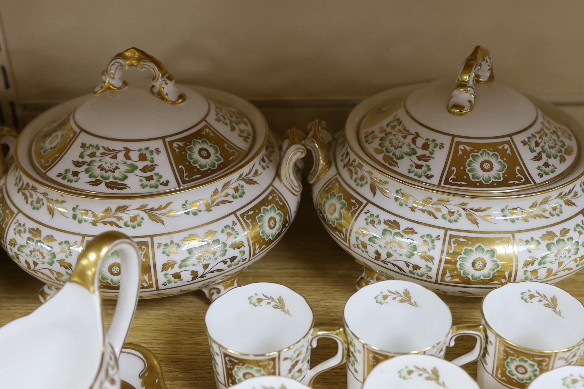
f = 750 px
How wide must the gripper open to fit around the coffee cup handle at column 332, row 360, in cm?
2.7 cm.

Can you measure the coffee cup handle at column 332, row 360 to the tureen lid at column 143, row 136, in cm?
22.3 cm.

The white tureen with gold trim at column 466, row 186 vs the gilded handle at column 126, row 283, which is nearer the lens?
The gilded handle.

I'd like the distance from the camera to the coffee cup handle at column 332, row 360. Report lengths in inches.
21.1 in.

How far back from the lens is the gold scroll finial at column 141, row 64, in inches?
23.3 in.

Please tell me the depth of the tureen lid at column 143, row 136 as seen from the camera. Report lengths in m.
0.579 m.

